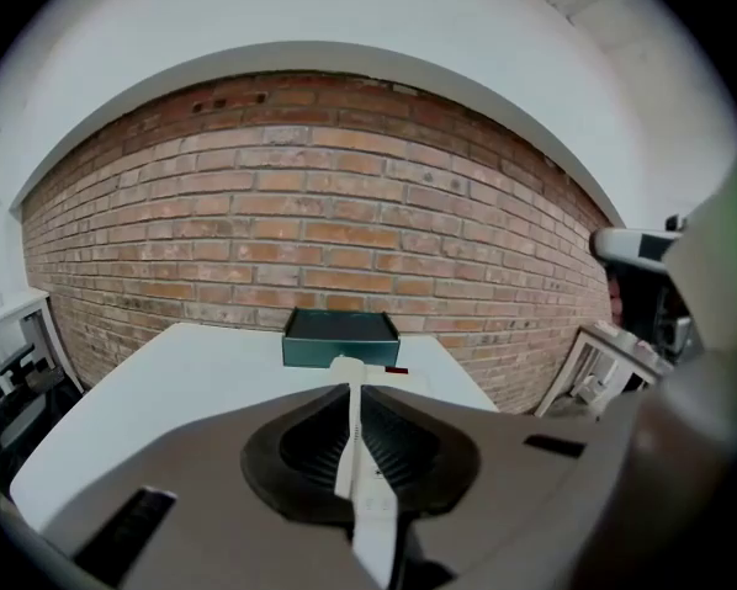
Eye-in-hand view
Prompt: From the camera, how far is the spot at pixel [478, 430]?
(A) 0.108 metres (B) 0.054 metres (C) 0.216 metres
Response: B

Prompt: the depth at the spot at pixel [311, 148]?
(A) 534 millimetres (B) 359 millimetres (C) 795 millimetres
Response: B

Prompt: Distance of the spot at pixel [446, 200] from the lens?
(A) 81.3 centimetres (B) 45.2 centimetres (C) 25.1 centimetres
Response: B

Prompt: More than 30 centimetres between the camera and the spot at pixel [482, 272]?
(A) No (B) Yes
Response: B

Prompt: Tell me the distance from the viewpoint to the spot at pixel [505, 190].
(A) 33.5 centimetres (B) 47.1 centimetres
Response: B

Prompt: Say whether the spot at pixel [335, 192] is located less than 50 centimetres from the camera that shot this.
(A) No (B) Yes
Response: B

